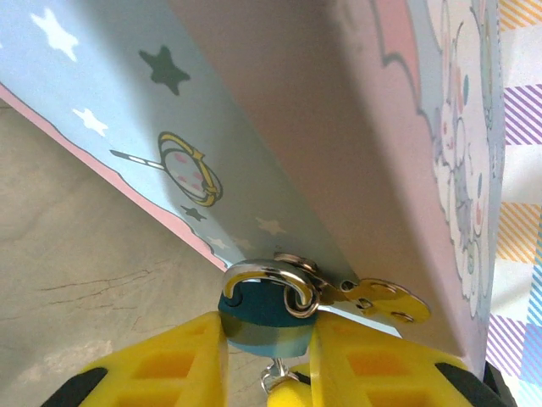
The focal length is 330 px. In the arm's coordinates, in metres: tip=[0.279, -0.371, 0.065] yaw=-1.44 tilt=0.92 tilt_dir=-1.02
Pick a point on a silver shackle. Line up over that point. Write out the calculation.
Silver shackle: pixel (269, 274)
Spot straight below the gripper: (269, 330)
Offset right in the image ≈ -0.011 m
Offset up in the image ≈ 0.021 m
Image right, in the arm's axes = (cos(yaw), sin(yaw)) = (cos(-1.44), sin(-1.44)) = (0.130, -0.991)
Image up, in the arm's axes = (-sin(yaw), cos(yaw)) = (0.991, 0.130)
Move = offset right × image right + offset up × image up = -0.011 × (0.130, -0.991) + 0.021 × (0.991, 0.130) = (0.019, 0.014) m
Target = tip + move = (0.279, -0.371) + (0.019, 0.014) = (0.298, -0.357) m
Length of the move = √(0.019² + 0.014²) = 0.024 m
Already lined up (within 0.02 m)? 0.024 ≥ 0.02, so no
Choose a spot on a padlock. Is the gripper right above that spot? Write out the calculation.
Padlock: pixel (264, 326)
Spot straight below the gripper: (269, 330)
Offset right in the image ≈ -0.010 m
Offset up in the image ≈ 0.007 m
Image right, in the arm's axes = (cos(yaw), sin(yaw)) = (cos(-1.44), sin(-1.44)) = (0.130, -0.991)
Image up, in the arm's axes = (-sin(yaw), cos(yaw)) = (0.991, 0.130)
Move = offset right × image right + offset up × image up = -0.010 × (0.130, -0.991) + 0.007 × (0.991, 0.130) = (0.006, 0.011) m
Target = tip + move = (0.279, -0.371) + (0.006, 0.011) = (0.285, -0.360) m
Length of the move = √(0.006² + 0.011²) = 0.013 m
Lined up (within 0.02 m)? 0.013 < 0.02, so yes
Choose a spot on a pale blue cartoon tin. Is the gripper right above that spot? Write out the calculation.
Pale blue cartoon tin: pixel (339, 127)
Spot straight below the gripper: (269, 330)
Offset right in the image ≈ -0.028 m (as if seen from straight overhead; perspective puts the point's pixel right of the landing spot)
Offset up in the image ≈ 0.050 m
Image right, in the arm's axes = (cos(yaw), sin(yaw)) = (cos(-1.44), sin(-1.44)) = (0.130, -0.991)
Image up, in the arm's axes = (-sin(yaw), cos(yaw)) = (0.991, 0.130)
Move = offset right × image right + offset up × image up = -0.028 × (0.130, -0.991) + 0.050 × (0.991, 0.130) = (0.046, 0.034) m
Target = tip + move = (0.279, -0.371) + (0.046, 0.034) = (0.325, -0.337) m
Length of the move = √(0.046² + 0.034²) = 0.057 m
Lined up (within 0.02 m)? 0.057 ≥ 0.02, so no
